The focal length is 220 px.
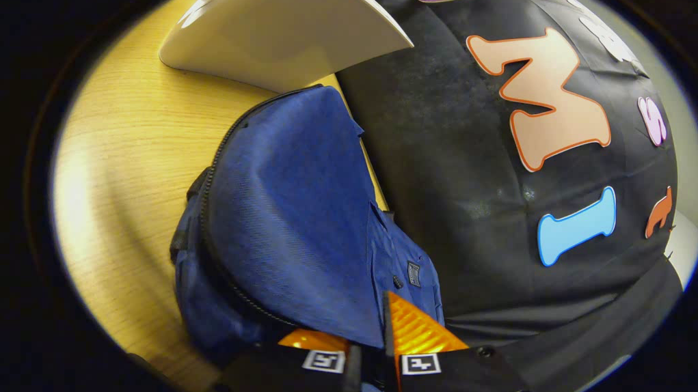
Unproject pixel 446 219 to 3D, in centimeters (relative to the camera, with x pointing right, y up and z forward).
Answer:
(23.1, -6.4, 48.4)

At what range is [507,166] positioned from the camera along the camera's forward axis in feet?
1.288

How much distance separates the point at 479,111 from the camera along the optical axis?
39.4cm

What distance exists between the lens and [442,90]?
42.2 cm

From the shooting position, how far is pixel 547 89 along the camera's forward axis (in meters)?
0.282

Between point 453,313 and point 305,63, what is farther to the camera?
point 453,313

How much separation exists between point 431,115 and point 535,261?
503mm

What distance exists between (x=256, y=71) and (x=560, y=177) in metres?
0.608

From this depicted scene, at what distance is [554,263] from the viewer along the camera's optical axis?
0.367 metres

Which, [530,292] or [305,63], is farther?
[530,292]

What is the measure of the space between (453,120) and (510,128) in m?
0.135

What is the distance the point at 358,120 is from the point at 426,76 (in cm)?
21.8

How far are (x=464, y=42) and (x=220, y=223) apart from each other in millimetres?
603

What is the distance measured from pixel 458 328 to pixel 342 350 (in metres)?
0.697

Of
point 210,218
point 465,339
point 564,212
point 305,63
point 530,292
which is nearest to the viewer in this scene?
point 210,218

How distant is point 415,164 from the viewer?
1.619ft

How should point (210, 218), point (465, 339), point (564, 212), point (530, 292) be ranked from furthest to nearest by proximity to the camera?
1. point (465, 339)
2. point (530, 292)
3. point (564, 212)
4. point (210, 218)

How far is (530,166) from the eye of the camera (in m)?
0.366

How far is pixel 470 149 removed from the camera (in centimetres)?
42.6

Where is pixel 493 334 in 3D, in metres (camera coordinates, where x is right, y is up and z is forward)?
(0.444, -0.517, 0.462)

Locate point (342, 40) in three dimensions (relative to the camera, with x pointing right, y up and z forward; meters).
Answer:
(-0.014, 0.172, 0.165)

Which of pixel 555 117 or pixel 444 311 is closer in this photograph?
pixel 555 117

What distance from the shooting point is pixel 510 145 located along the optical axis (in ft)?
1.242
